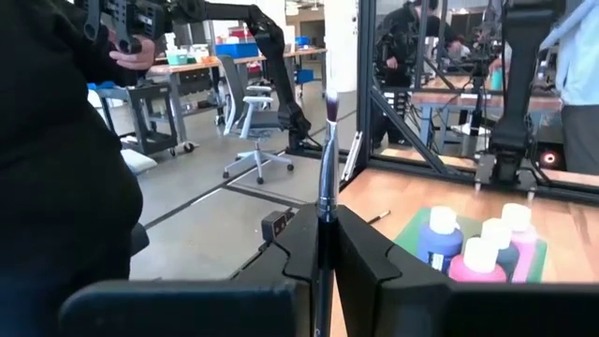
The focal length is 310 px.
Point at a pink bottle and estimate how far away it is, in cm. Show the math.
Pixel: (517, 214)
Edge pixels: (516, 204), (527, 275)
Span in pixels = √((527 − 516)² + (275 − 204)²) = 72 px
Real span ≈ 8.3 cm
Distance from the camera = focal length × real span / span in pixels = 310 × 8.3 / 72 = 35.7 cm
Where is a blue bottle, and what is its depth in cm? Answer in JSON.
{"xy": [442, 235], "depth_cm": 35.2}
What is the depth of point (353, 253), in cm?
7.6
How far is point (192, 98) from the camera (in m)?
4.158
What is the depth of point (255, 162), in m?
3.179
